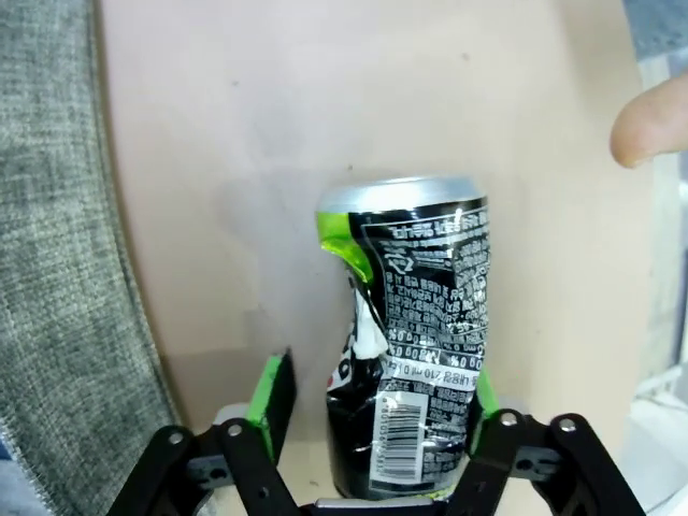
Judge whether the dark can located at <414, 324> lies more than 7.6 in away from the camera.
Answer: No
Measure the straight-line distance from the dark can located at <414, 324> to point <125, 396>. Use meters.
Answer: Approx. 0.102 m
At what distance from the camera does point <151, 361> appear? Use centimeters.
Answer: Approx. 14.0 cm
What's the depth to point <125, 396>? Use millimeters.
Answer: Approx. 120 mm
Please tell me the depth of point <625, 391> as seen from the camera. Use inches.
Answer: Approx. 6.4 in
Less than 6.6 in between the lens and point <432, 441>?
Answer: Yes
